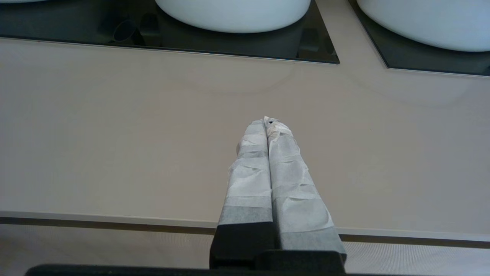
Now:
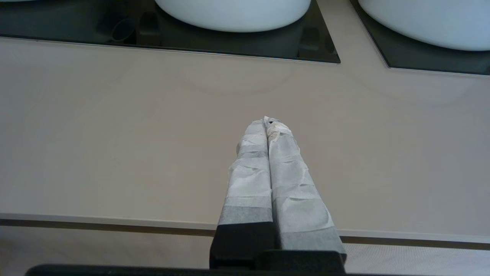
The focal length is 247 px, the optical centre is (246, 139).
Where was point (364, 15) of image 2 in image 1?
[363, 16]
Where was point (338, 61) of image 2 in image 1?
[337, 62]
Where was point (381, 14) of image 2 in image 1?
[380, 15]
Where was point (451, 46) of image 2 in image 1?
[450, 47]
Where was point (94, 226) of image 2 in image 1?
[94, 224]
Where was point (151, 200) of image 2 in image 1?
[151, 199]
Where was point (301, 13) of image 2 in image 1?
[300, 14]
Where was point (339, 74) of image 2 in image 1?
[338, 75]
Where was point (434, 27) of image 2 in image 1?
[433, 28]
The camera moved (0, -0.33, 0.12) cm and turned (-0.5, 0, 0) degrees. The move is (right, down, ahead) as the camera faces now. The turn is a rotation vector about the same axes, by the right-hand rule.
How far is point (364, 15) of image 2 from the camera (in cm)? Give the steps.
Same point in image 1: (363, 16)
Lens distortion: small
Corrected for the turn = (363, 16) rotated by (0.5, 0, 0) degrees = (364, 13)
Parallax in y = 13 - 15 = -2 px, too small to triangulate
Depth ≈ 50.9 cm
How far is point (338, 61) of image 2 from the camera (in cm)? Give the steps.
Same point in image 1: (337, 62)
Lens distortion: small
Corrected for the turn = (337, 62) rotated by (0.5, 0, 0) degrees = (337, 60)
Parallax in x = 337 - 338 = -1 px, too small to triangulate
Depth ≈ 39.8 cm
